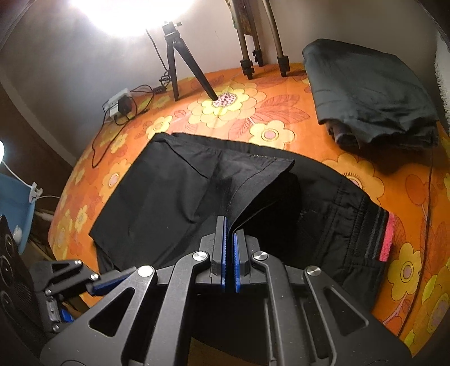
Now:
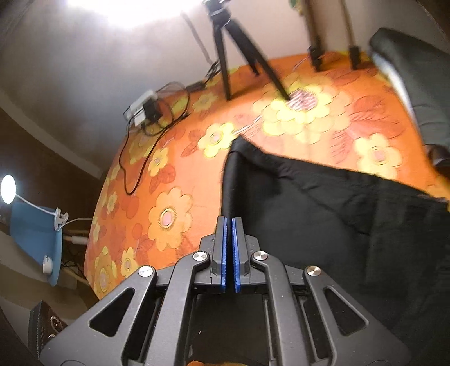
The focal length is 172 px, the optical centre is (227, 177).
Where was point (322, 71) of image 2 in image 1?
[253, 79]
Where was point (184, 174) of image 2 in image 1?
[131, 150]
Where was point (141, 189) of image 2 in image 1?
[103, 163]
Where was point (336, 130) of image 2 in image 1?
[239, 118]
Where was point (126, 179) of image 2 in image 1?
[94, 157]
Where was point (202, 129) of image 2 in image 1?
[152, 120]
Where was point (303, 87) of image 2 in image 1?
[230, 91]
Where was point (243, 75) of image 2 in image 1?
[194, 83]
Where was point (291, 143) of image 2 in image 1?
[202, 128]
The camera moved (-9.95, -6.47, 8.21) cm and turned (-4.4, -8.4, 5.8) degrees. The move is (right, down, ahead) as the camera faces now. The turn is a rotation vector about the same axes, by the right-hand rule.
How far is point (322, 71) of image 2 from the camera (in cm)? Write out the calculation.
Same point in image 1: (253, 79)
Lens distortion: too large to triangulate
Depth ~ 25.5 cm
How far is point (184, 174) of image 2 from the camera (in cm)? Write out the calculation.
Same point in image 1: (131, 150)
Lens distortion: too large to triangulate
Depth ~ 29.4 cm
